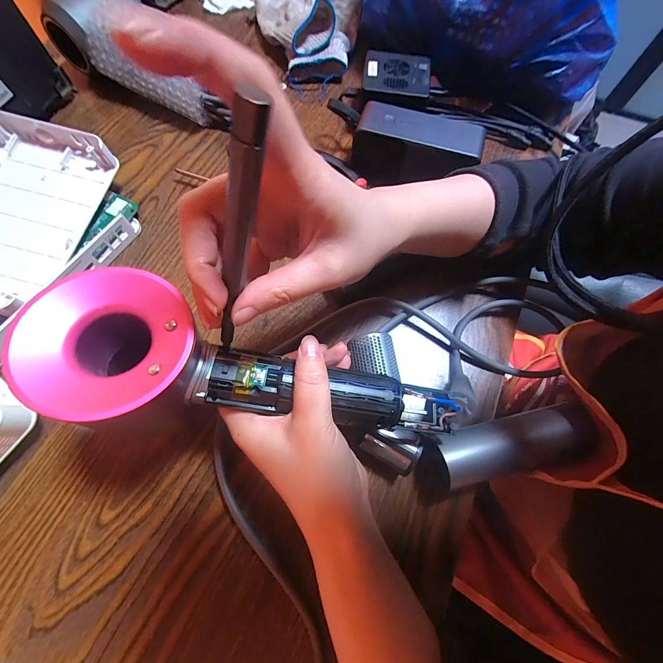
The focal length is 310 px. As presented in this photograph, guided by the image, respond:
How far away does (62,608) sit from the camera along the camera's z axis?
0.206 metres

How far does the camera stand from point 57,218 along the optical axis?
290 mm

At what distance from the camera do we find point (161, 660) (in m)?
0.200

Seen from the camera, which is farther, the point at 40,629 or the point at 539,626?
the point at 539,626

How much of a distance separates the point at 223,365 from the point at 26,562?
0.677 feet

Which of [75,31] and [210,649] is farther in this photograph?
[75,31]

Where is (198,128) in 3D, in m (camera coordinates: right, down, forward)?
(-0.161, -0.246, 0.377)

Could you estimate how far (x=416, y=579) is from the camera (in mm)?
212

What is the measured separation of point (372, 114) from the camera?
31.9 cm

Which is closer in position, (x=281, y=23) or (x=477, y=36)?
(x=477, y=36)

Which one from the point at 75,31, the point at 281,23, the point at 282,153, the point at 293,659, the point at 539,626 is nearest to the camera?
the point at 282,153

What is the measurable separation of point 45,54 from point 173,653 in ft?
1.888

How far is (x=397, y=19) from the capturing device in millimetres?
382

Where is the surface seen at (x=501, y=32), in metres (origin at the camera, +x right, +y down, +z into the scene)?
(0.176, -0.309, 0.322)

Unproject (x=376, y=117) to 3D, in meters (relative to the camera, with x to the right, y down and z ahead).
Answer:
(0.046, -0.218, 0.317)

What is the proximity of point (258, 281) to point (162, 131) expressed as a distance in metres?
0.352

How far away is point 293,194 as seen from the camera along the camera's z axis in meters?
0.128

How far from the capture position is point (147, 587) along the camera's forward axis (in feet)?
0.697

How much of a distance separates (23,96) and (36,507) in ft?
1.345

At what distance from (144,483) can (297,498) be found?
0.144m

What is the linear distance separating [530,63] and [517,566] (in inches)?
21.10

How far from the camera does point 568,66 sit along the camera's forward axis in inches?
13.54

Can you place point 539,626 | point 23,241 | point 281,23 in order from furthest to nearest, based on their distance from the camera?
1. point 281,23
2. point 539,626
3. point 23,241
